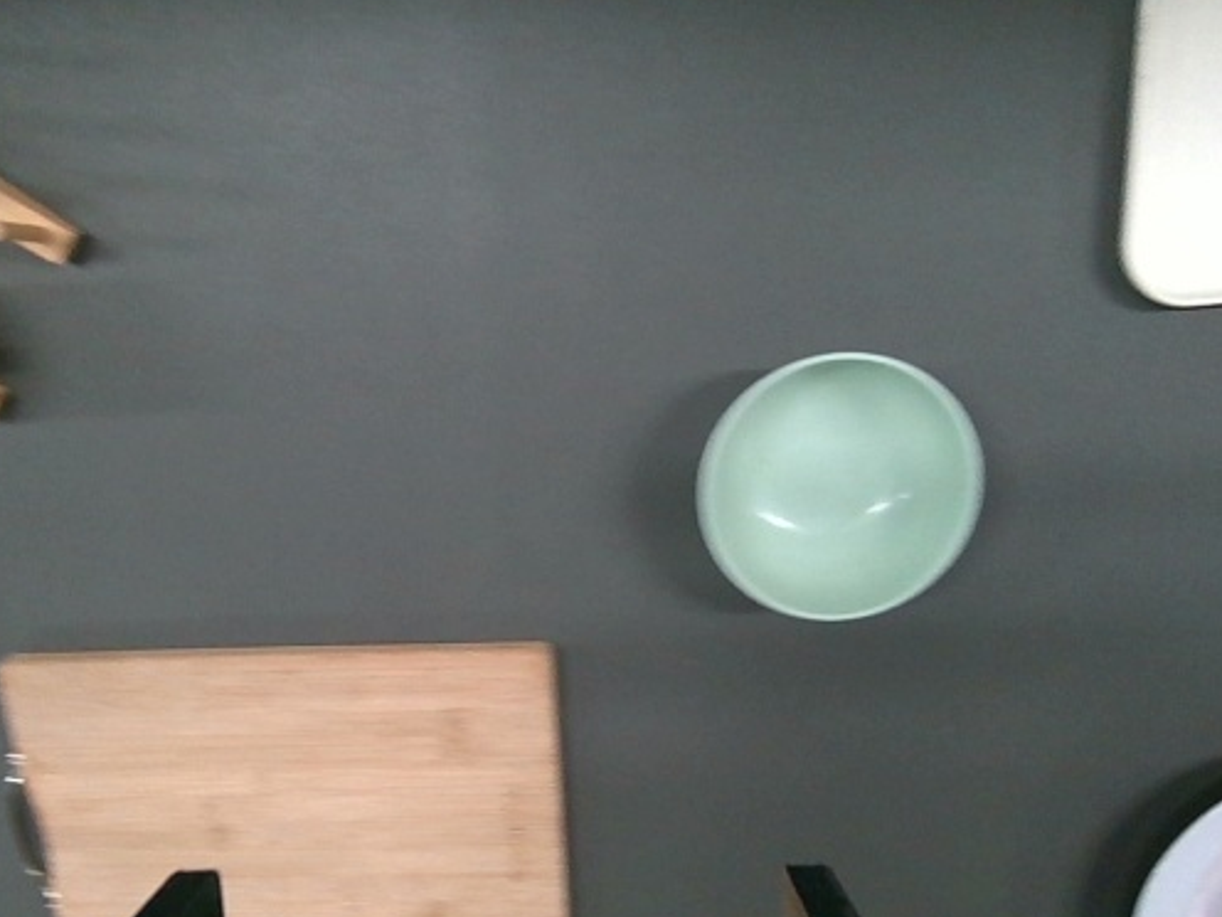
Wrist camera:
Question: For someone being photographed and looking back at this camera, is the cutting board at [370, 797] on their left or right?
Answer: right

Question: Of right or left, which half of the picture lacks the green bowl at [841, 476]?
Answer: left

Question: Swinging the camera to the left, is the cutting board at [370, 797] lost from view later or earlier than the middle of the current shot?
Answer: later

